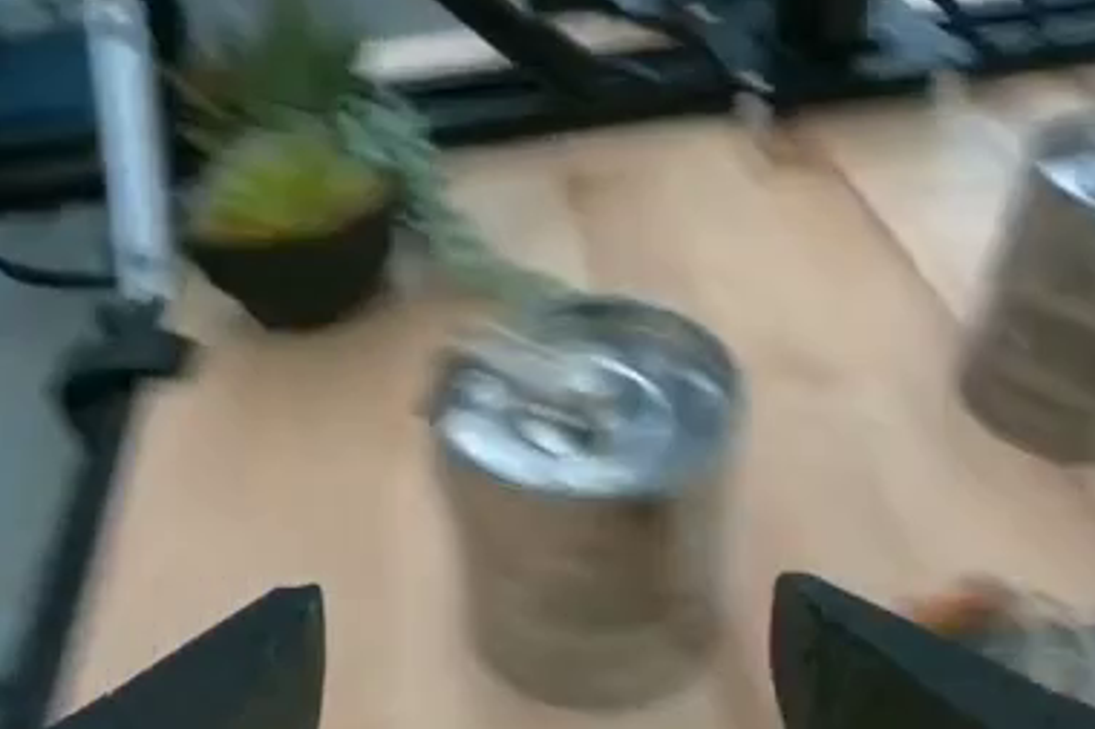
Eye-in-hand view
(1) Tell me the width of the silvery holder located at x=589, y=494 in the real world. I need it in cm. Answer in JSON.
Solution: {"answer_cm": 6.8}
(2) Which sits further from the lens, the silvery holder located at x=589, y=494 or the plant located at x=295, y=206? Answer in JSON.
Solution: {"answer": "plant"}
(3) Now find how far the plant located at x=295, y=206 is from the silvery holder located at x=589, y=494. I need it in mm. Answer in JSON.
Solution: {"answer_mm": 211}
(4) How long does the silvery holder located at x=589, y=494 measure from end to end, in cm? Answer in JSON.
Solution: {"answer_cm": 11.5}
